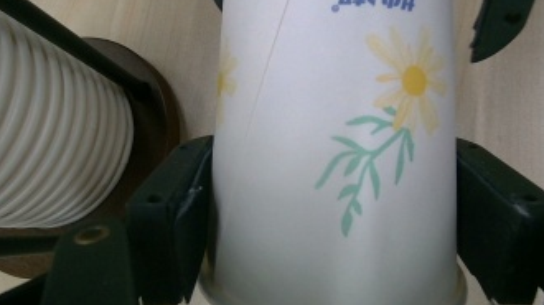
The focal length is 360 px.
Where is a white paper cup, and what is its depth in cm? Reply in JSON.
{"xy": [330, 262], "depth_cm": 5.5}
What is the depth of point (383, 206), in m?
0.06
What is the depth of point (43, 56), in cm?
11.0
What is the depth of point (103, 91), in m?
0.14
